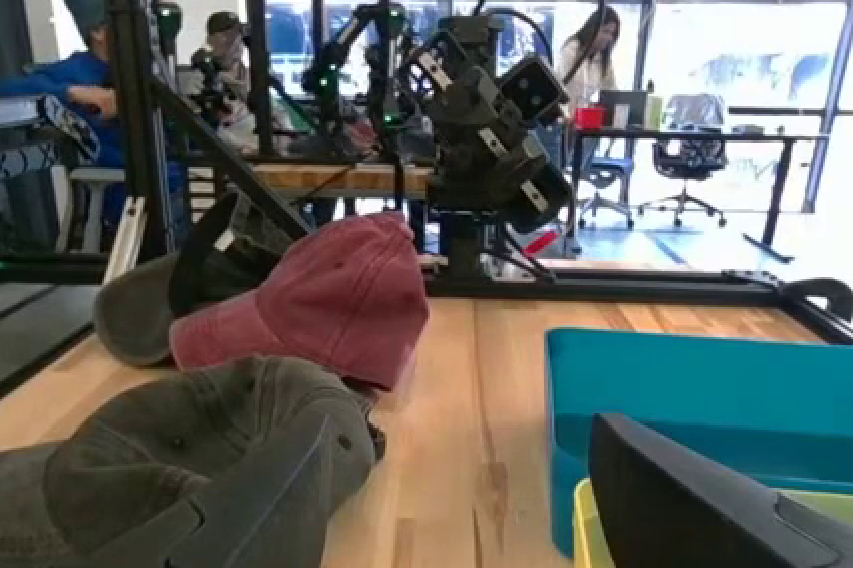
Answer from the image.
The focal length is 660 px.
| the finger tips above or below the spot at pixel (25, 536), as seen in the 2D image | above |
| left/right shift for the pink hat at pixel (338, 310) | 0.068 metres to the left |
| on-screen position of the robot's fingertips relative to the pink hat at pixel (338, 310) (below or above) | below |
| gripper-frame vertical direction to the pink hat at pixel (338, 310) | down |
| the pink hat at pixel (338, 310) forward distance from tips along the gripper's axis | 0.383 metres |
